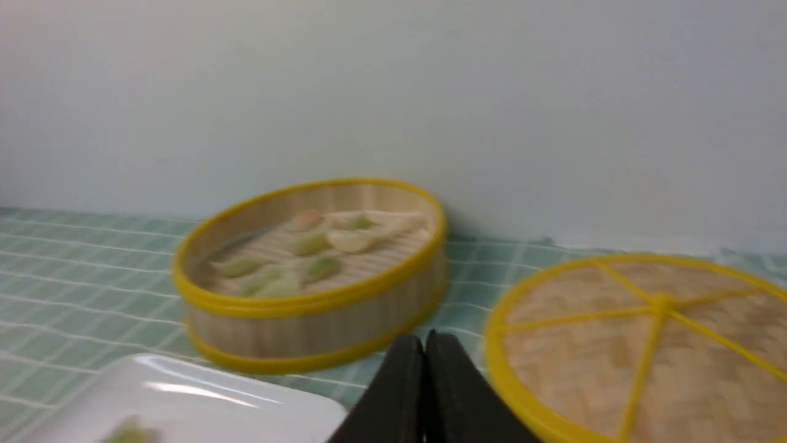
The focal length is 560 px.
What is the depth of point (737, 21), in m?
0.449
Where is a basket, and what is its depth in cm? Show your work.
Pixel: (304, 333)
Endpoints: (183, 307), (444, 243)
Apparent size = √((444 − 183)² + (307 − 243)²) = 269 px
Physical size ≈ 22.3 cm
Distance from the camera = focal length × physical size / apparent size = 560 × 22.3 / 269 = 46.4 cm
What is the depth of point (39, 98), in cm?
72.4
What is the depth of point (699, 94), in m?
0.484
